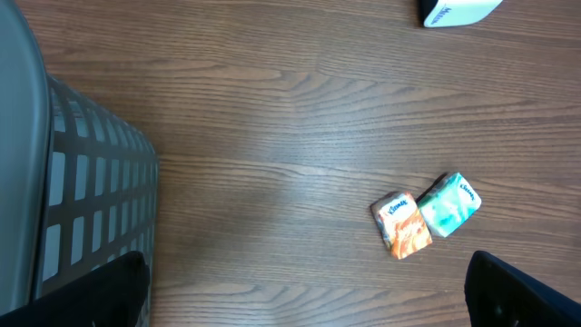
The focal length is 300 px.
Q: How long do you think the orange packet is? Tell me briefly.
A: Roughly 8 cm.
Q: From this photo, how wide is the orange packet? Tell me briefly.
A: roughly 5 cm
